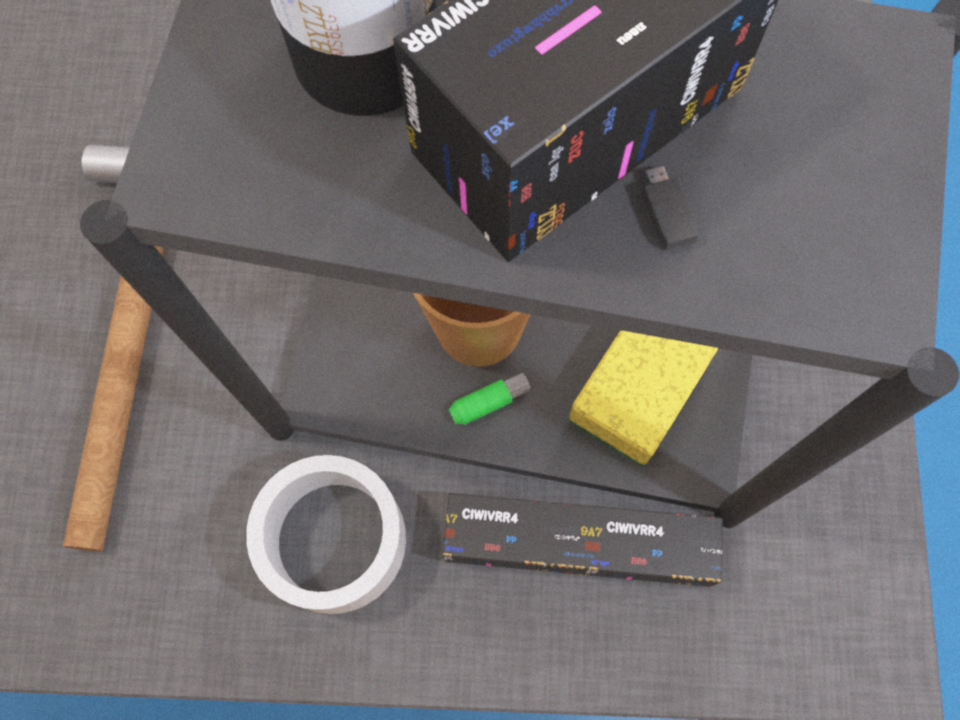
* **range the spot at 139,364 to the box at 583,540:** 332 millimetres
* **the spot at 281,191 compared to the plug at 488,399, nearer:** the spot at 281,191
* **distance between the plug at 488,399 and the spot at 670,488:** 135 millimetres
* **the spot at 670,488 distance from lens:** 657 millimetres
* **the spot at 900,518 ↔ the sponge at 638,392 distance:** 202 millimetres
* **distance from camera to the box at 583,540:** 627 millimetres
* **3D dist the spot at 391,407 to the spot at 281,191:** 313 millimetres
